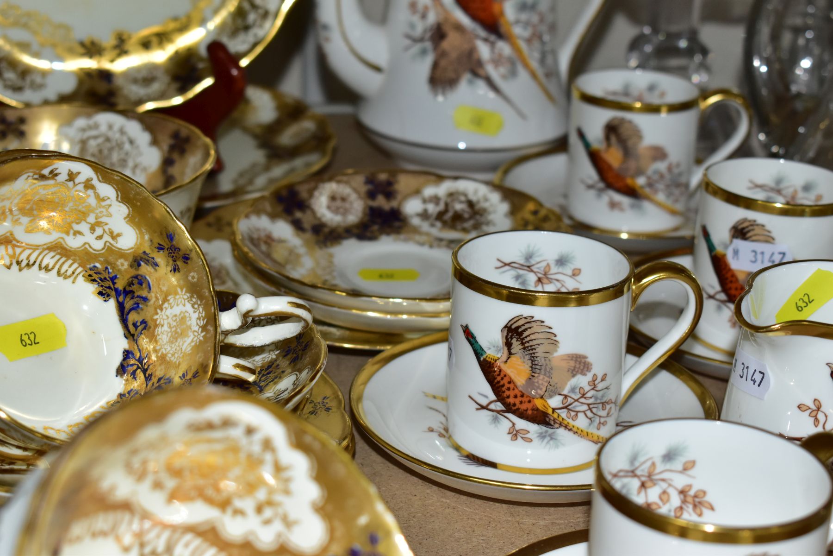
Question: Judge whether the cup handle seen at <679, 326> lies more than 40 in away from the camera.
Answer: No.

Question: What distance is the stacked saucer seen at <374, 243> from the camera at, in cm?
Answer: 56.6 cm.

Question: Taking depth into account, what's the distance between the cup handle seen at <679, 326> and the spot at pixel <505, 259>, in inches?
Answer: 2.4 in.

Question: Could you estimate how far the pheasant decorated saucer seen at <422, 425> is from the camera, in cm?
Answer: 43.9 cm.

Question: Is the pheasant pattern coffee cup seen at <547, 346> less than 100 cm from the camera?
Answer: Yes.

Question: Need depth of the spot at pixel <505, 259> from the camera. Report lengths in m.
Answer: 0.447 m.

